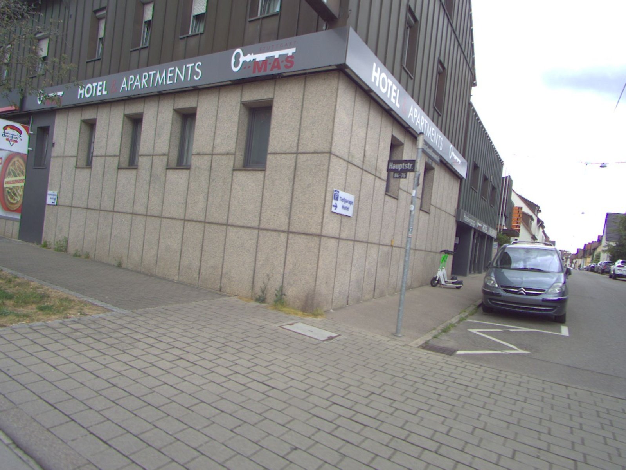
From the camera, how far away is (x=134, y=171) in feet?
32.7

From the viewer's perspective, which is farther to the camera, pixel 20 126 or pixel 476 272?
pixel 476 272

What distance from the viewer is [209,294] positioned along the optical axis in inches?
308

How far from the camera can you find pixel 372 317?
7218mm

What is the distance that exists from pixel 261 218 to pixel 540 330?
604 cm

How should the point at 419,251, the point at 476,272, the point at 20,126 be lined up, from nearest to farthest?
the point at 419,251
the point at 20,126
the point at 476,272

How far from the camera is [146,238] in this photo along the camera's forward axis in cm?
953

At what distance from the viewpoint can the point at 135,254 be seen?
9723 millimetres

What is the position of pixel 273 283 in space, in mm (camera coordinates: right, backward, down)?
(-742, -7313, 882)

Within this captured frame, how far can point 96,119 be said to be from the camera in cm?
1113

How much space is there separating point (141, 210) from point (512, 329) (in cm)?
886

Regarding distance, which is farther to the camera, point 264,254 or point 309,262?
point 264,254

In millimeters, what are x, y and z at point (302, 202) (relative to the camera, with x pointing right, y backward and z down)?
(-184, -7052, -571)

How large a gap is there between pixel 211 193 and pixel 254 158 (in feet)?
3.80

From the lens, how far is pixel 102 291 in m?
7.06

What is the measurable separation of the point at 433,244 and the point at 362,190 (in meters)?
5.69

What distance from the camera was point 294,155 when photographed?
7.23 metres

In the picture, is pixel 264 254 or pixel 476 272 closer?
pixel 264 254

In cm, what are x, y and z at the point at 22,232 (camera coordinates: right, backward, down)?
(-966, -1327, -6)

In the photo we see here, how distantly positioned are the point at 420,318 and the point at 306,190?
134 inches

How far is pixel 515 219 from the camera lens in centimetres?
4485

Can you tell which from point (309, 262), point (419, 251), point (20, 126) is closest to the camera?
point (309, 262)

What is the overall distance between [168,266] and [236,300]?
2495 millimetres
